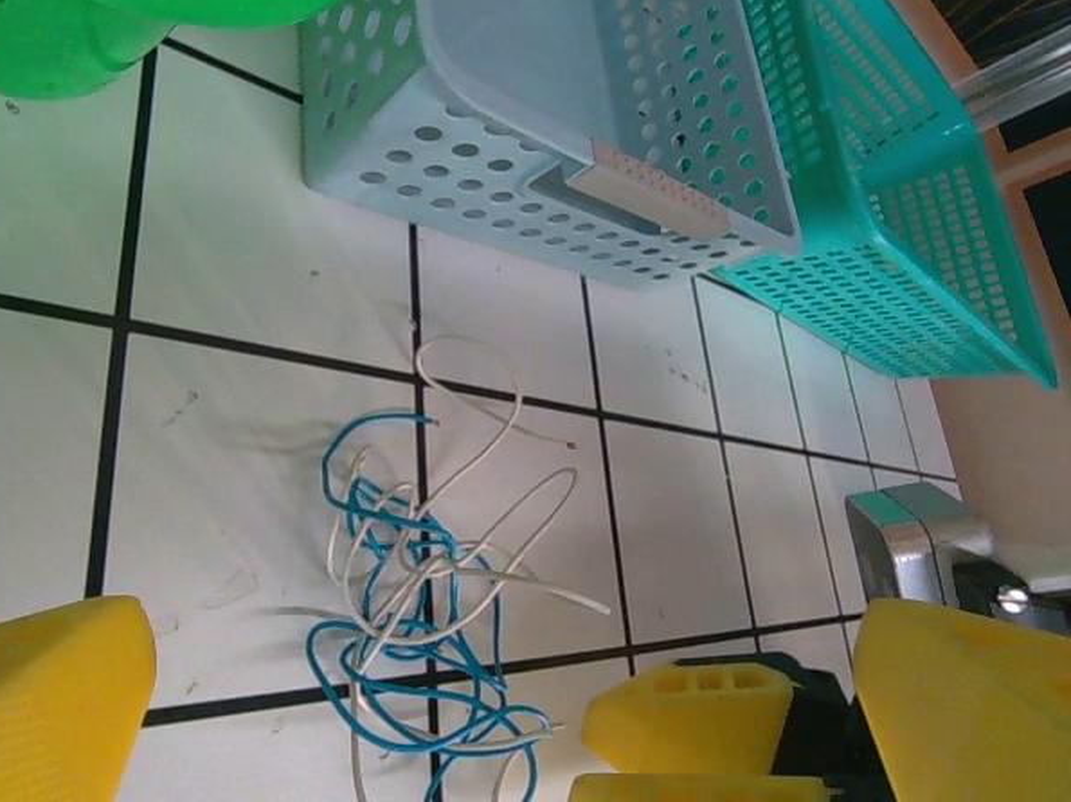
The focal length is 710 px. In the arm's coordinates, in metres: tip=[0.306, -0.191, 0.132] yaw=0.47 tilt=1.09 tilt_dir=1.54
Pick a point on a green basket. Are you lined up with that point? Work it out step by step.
Green basket: pixel (24, 18)
Spot straight below the gripper: (166, 661)
Error right in the image ~ -0.071 m
Error up in the image ~ 0.121 m
Image right, in the arm's axes = (cos(yaw), sin(yaw)) = (cos(0.47), sin(0.47)) = (0.892, 0.453)
Image up, in the arm's axes = (-sin(yaw), cos(yaw)) = (-0.453, 0.892)
Move = error right * image right + error up * image up = -0.071 * (0.892, 0.453) + 0.121 * (-0.453, 0.892) = (-0.118, 0.076) m
Target = tip + move = (0.306, -0.191) + (-0.118, 0.076) = (0.188, -0.115) m
Length of the move = sqrt((-0.118)**2 + 0.076**2) = 0.140 m
Lined up (within 0.02 m)? 0.140 >= 0.02, so no
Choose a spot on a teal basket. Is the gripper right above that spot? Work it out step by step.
Teal basket: pixel (909, 276)
Spot straight below the gripper: (166, 661)
Error right in the image ~ 0.319 m
Error up in the image ~ 0.200 m
Image right, in the arm's axes = (cos(yaw), sin(yaw)) = (cos(0.47), sin(0.47)) = (0.892, 0.453)
Image up, in the arm's axes = (-sin(yaw), cos(yaw)) = (-0.453, 0.892)
Move = error right * image right + error up * image up = 0.319 * (0.892, 0.453) + 0.200 * (-0.453, 0.892) = (0.194, 0.323) m
Target = tip + move = (0.306, -0.191) + (0.194, 0.323) = (0.500, 0.132) m
Length of the move = sqrt(0.194**2 + 0.323**2) = 0.377 m
Lined up (within 0.02 m)? 0.377 >= 0.02, so no
